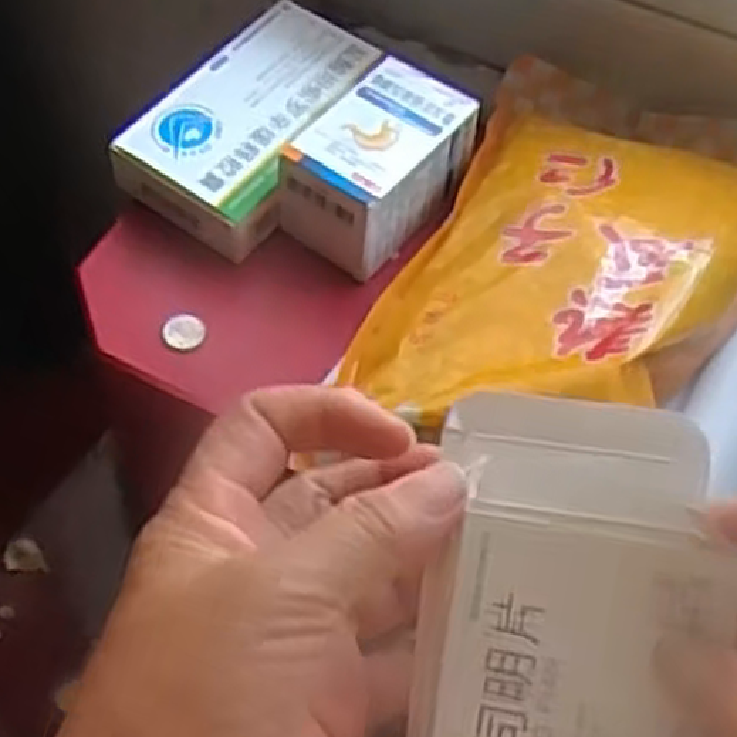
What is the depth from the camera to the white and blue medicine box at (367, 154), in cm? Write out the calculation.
Opposite edges: (451, 86), (305, 246)
Actual span across the line of sight ≈ 9.8 cm
Apparent span = √((451 - 305)² + (246 - 86)²) = 217 px
Focal length ≈ 1120 px
Distance from the camera = focal length · actual span / apparent span = 1120 · 9.8 / 217 = 50.6 cm
